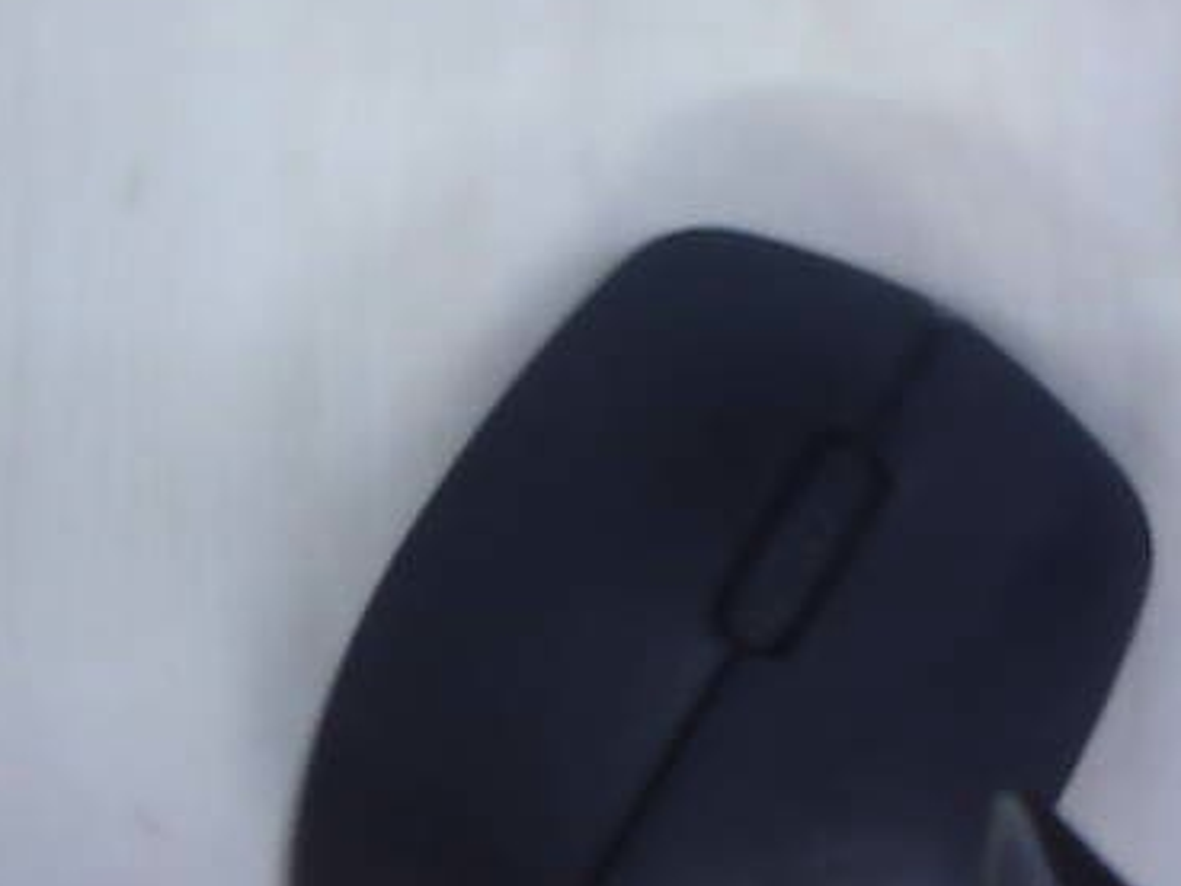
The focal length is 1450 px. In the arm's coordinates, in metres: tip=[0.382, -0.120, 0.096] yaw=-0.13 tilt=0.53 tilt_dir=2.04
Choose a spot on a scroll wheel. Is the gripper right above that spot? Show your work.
Scroll wheel: pixel (788, 548)
Where the gripper would land: (576, 652)
Offset right in the image: about 0.018 m
Offset up in the image: about 0.010 m
Image right, in the arm's axes = (cos(yaw), sin(yaw)) = (cos(-0.13), sin(-0.13)) = (0.992, -0.130)
Image up, in the arm's axes = (-sin(yaw), cos(yaw)) = (0.130, 0.992)
Move = offset right * image right + offset up * image up = 0.018 * (0.992, -0.130) + 0.010 * (0.130, 0.992) = (0.019, 0.008) m
Goal = tip + move = (0.382, -0.120) + (0.019, 0.008) = (0.401, -0.112) m
Distance to move = sqrt(0.019^2 + 0.008^2) = 0.021 m
Lined up (within 0.02 m)? 0.021 >= 0.02, so no
